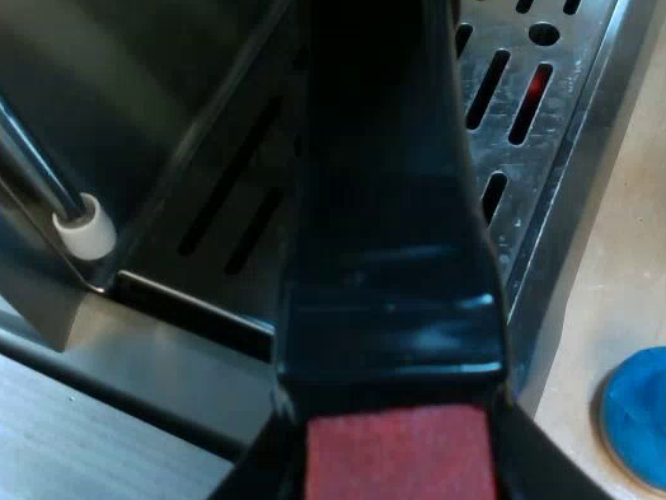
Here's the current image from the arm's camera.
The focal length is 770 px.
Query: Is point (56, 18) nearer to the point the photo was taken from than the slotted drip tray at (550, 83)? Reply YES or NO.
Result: YES.
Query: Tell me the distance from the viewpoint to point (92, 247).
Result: 0.207m.
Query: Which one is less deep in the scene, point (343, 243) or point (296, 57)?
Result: Point (343, 243).
